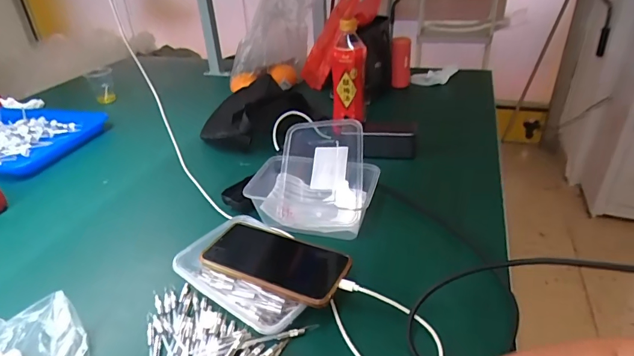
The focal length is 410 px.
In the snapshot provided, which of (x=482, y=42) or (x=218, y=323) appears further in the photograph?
(x=482, y=42)

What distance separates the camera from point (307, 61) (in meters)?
1.083

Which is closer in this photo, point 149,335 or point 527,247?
point 149,335

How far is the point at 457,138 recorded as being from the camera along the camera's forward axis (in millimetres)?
794

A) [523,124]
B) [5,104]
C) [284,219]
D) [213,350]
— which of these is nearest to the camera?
[213,350]

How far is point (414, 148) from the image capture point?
738 millimetres

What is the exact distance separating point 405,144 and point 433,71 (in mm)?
468

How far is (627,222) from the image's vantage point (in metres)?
1.737

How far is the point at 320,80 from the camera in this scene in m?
1.114

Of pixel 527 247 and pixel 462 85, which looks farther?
pixel 527 247

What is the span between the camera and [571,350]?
0.327 m

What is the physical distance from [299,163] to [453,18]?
228.4 centimetres

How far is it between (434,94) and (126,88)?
0.866 meters

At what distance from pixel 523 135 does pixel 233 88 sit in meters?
1.917

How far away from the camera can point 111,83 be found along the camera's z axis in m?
1.155

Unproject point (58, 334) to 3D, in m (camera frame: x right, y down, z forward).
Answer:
(-0.263, 0.160, 0.416)

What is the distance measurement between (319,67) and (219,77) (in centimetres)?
39.3

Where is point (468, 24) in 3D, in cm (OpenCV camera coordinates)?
(97.0, -98.2, 261.0)

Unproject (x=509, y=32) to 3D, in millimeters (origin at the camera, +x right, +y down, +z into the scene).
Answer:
(995, -755, 2115)

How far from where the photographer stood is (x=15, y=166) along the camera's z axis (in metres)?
0.799

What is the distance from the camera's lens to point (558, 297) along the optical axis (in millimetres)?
1496

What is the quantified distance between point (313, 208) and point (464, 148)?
0.372 m

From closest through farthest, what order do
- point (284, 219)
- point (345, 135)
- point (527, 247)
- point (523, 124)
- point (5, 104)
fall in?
point (284, 219)
point (345, 135)
point (5, 104)
point (527, 247)
point (523, 124)
